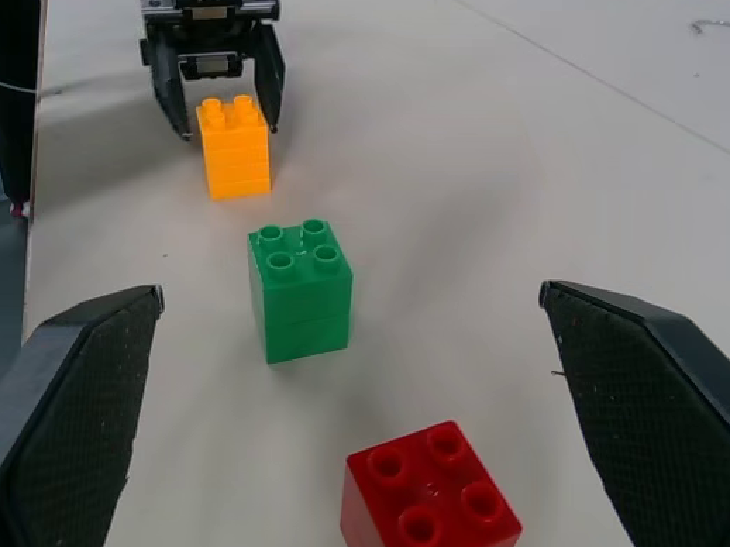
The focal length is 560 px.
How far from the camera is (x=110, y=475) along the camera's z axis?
0.075m

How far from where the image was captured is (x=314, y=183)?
303mm

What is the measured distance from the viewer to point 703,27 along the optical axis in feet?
1.748

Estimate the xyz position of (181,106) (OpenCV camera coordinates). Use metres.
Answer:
(-0.100, -0.091, 0.293)

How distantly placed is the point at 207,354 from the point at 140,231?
89mm

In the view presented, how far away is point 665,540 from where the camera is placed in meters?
0.073

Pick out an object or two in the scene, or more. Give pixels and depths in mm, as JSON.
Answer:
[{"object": "red cube", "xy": [433, 512], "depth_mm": 130}]

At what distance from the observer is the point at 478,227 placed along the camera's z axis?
0.908 feet

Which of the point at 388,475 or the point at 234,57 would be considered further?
the point at 234,57

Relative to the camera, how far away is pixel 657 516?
7.4 centimetres

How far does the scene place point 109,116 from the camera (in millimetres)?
348

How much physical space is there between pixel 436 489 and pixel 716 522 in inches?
3.03

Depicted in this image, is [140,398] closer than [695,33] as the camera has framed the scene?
Yes

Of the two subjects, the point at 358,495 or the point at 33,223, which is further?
the point at 33,223

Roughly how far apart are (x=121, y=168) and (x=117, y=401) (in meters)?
0.261

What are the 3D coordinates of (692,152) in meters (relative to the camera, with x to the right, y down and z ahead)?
(0.200, -0.074, 0.348)

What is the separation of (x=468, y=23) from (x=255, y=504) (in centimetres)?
47.7

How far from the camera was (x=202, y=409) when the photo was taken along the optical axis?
195mm
